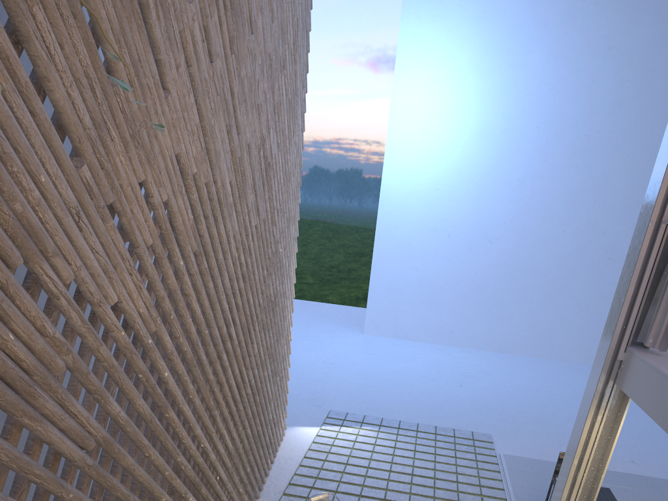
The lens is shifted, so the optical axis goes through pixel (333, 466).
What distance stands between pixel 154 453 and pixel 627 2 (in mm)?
8459

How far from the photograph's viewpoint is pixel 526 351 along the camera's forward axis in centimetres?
834

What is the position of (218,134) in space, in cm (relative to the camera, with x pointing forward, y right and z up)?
(179, -39, 111)

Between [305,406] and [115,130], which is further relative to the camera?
[305,406]

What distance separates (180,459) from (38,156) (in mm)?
1036

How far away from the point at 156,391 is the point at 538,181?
770cm

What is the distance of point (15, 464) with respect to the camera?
2.96ft

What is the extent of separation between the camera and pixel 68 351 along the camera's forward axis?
1020 mm

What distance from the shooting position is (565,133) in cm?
710

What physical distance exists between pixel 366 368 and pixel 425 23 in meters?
4.49

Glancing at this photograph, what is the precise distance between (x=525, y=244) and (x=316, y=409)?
4.64 m

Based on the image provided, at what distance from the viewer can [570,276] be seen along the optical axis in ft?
25.6

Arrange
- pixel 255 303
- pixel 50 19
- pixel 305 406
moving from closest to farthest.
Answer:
pixel 50 19
pixel 255 303
pixel 305 406

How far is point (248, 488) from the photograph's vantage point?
3.17 meters

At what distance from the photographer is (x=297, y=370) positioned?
648cm

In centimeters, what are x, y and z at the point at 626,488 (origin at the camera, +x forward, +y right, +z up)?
(431, 235, -18)

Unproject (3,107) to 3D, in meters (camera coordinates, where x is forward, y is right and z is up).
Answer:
(0.77, -0.48, 0.52)

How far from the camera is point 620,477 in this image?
14.7ft

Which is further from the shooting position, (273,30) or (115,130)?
(273,30)

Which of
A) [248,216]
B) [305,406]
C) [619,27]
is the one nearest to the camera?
[248,216]

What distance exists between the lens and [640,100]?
6.82 metres

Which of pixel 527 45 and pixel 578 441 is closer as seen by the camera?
pixel 578 441

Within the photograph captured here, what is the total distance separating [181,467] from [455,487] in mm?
2614
